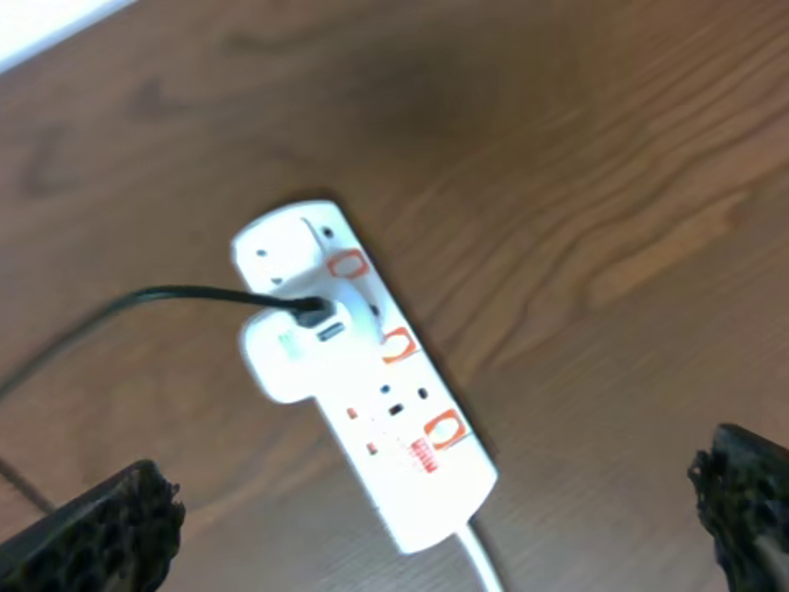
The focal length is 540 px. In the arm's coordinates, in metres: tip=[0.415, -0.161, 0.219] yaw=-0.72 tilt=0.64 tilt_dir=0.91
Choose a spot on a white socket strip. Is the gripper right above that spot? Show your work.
White socket strip: at (362, 369)
Where the gripper would land: (434, 435)
Offset right in the image: about -0.041 m
Offset up in the image: about 0.036 m
Image right, in the arm's axes = (cos(yaw), sin(yaw)) = (cos(-0.72), sin(-0.72)) = (0.752, -0.659)
Image up, in the arm's axes = (-sin(yaw), cos(yaw)) = (0.659, 0.752)
Move = offset right * image right + offset up * image up = -0.041 * (0.752, -0.659) + 0.036 * (0.659, 0.752) = (-0.007, 0.054) m
New position = tip + move = (0.415, -0.161) + (-0.007, 0.054) = (0.408, -0.107) m
Distance to move = sqrt((-0.007)^2 + 0.054^2) = 0.054 m
Lined up (within 0.02 m)? 0.054 >= 0.02, so no
